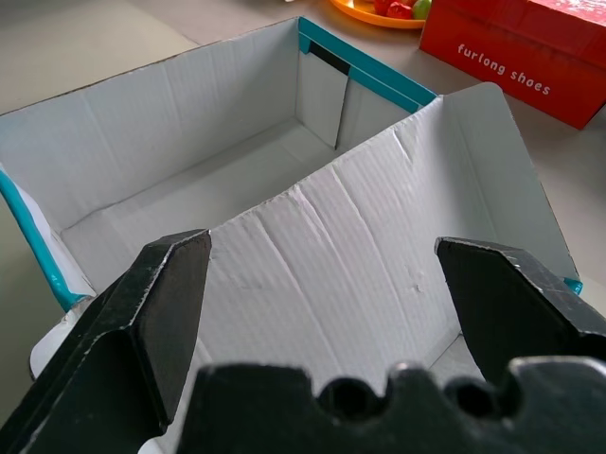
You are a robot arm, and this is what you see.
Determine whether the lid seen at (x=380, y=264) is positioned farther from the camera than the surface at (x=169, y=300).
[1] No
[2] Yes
2
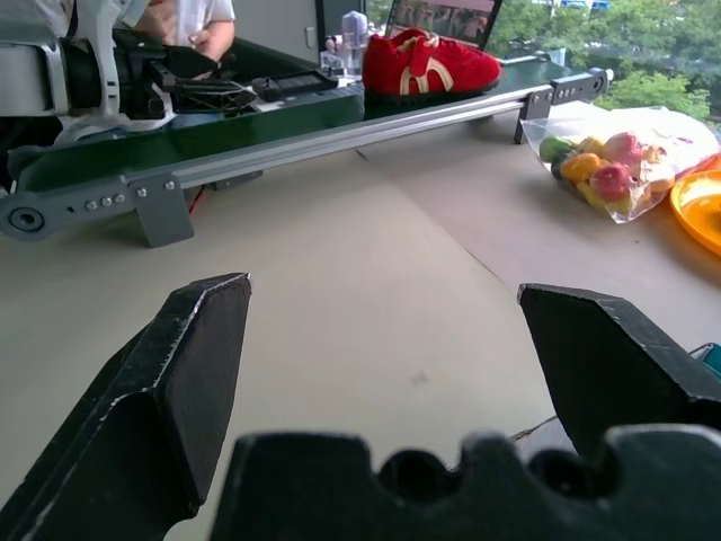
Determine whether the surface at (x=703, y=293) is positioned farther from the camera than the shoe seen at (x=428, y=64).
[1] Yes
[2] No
2
